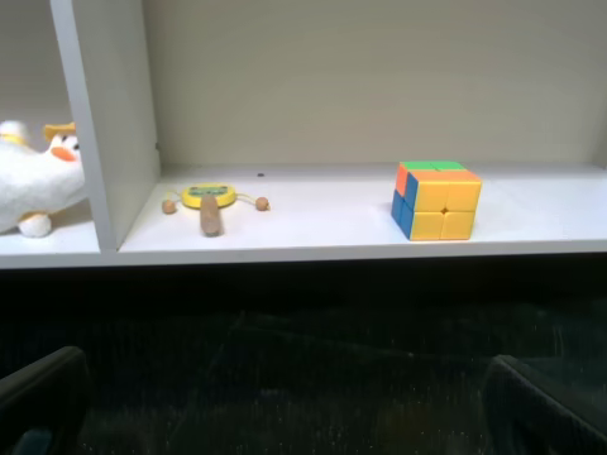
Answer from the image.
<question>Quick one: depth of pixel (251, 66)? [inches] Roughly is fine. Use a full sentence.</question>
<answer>Pixel (251, 66) appears at a camera distance of 17 inches.</answer>
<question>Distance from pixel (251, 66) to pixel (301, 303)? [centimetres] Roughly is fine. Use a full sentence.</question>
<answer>The actual distance between pixel (301, 303) and pixel (251, 66) is close to 26 centimetres.</answer>
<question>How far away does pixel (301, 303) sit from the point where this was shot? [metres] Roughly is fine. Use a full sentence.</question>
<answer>The distance between the lens and pixel (301, 303) is 0.41 metres.</answer>
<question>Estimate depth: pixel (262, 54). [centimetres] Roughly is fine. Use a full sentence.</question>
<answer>The distance from the camera to pixel (262, 54) is 44 centimetres.</answer>
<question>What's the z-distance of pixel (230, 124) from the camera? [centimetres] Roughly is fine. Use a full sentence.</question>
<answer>Pixel (230, 124) appears at a camera distance of 47 centimetres.</answer>
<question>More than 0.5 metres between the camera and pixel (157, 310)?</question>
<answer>no</answer>
